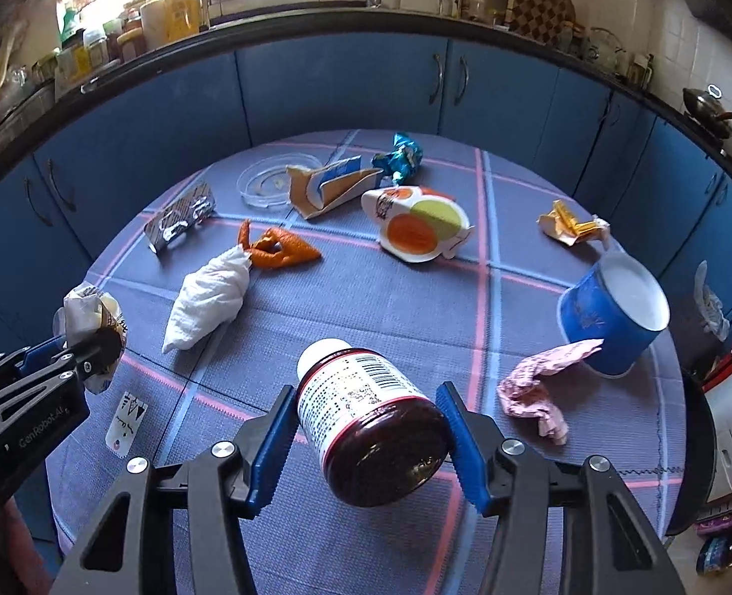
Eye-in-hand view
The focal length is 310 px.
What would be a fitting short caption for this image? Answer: A gripper picks up a bottle from a littered kitchen table.
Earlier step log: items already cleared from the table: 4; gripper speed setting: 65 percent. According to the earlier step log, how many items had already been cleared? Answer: 4 items
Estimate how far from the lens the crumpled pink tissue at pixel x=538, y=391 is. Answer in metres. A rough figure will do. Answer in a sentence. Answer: From where the picture was taken, the crumpled pink tissue at pixel x=538, y=391 is about 0.15 m away.
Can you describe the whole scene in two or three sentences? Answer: A table with a blue-grey checked cloth stands in a kitchen with blue cabinets and a dark countertop. Crumpled tissues, shiny wrappers, a clear plastic lid and a blue tub are spread over it. In the foreground, black gripper jaws with blue pads hold a dark bottle with a printed label.
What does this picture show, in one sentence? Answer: A gripper holds a dark bottle with a white cap over a cloth-covered table scattered with wrappers, crumpled paper and other small items.
